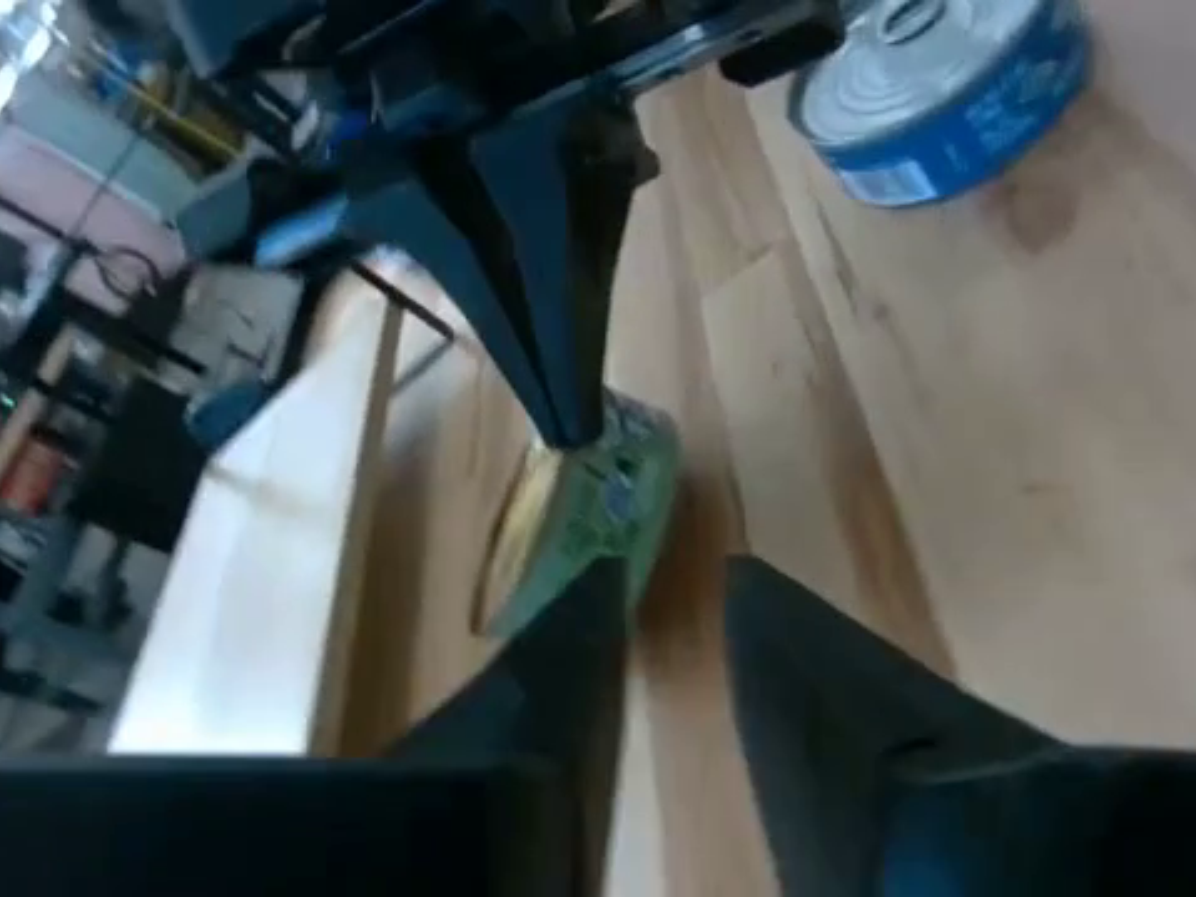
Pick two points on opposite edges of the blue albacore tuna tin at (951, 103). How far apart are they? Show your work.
Physical size ≈ 8.3 cm
Endpoints: (791, 103), (1067, 103)
Size in the image = 1067 - 791 = 276 px
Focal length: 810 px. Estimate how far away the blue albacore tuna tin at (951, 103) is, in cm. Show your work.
Distance = focal length * physical size / size in the image = 810 * 8.3 / 276 = 24.4 cm
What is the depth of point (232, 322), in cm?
415.5
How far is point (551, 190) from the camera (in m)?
0.188
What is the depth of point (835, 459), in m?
0.229
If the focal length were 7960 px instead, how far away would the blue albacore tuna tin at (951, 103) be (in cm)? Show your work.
Distance = focal length * physical size / size in the image = 7960 * 8.3 / 276 = 239.4 cm
